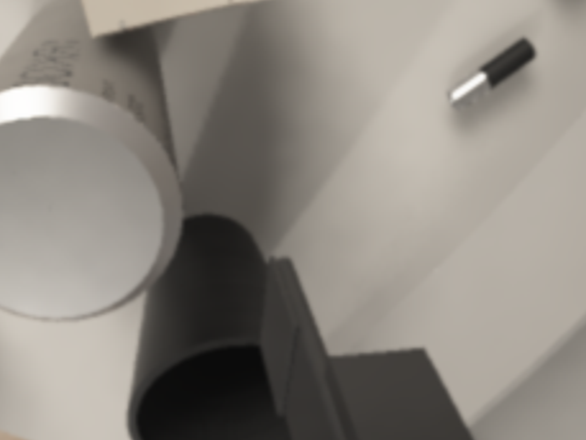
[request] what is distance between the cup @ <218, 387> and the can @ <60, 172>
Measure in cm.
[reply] 16
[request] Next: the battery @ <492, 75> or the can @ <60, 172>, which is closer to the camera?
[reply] can
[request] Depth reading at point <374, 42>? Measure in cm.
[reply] 25
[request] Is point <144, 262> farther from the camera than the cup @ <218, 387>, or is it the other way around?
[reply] cup @ <218, 387>
